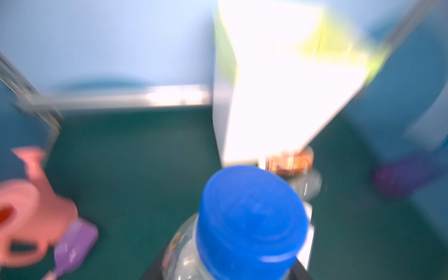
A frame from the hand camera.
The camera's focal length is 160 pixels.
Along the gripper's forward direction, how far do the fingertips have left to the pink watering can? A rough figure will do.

16 centimetres

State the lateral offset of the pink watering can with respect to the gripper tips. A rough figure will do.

34 centimetres to the left

